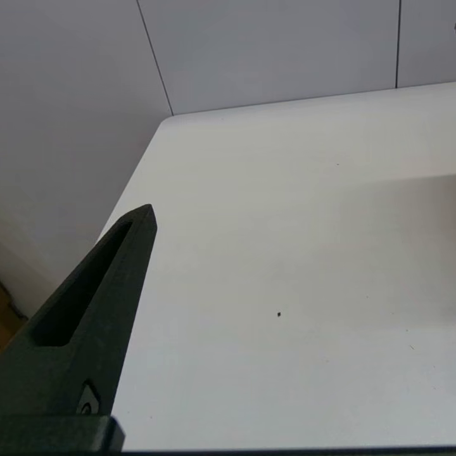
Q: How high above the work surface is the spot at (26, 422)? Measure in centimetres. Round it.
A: approx. 24 centimetres
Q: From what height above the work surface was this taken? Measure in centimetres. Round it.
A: approx. 29 centimetres
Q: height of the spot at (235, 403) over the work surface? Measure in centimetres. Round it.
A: approx. 0 centimetres
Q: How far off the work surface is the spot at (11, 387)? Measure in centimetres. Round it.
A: approx. 24 centimetres
